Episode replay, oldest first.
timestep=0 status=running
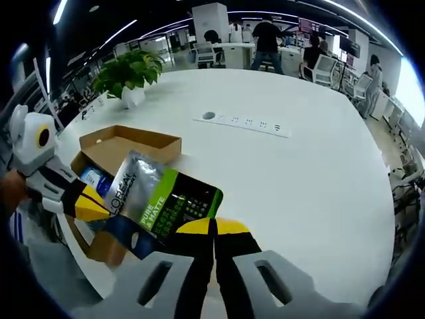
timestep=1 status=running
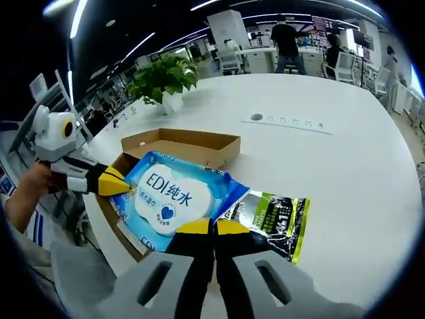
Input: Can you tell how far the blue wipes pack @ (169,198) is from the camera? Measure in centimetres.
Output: about 14.7 cm
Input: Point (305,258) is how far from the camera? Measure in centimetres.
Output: about 13.7 cm
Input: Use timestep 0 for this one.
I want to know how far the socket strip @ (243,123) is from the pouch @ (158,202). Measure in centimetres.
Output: about 32.3 cm
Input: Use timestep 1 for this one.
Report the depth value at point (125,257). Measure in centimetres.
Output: about 21.1 cm
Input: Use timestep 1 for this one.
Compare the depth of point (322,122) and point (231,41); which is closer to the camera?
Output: point (322,122)
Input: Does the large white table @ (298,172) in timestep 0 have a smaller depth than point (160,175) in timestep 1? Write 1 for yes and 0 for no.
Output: 0
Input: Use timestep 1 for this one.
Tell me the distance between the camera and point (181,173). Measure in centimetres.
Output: about 16.9 cm
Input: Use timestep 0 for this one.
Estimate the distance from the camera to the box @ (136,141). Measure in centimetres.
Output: about 36.8 cm
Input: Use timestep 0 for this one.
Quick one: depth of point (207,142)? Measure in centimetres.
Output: about 35.5 cm
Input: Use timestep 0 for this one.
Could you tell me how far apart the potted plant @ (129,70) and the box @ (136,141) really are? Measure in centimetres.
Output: about 36.6 cm
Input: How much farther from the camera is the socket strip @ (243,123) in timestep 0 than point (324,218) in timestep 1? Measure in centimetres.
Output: 22.1 cm
